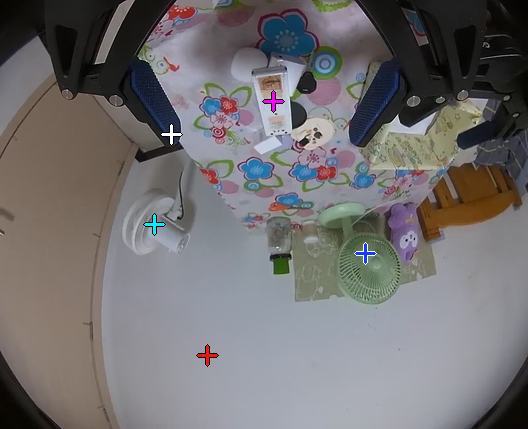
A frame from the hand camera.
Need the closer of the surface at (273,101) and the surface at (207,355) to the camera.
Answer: the surface at (273,101)
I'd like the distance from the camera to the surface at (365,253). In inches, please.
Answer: 19.5 inches
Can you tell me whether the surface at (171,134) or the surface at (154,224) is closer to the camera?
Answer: the surface at (171,134)
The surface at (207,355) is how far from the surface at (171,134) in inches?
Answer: 33.4 inches
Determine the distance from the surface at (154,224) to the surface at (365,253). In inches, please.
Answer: 29.3 inches
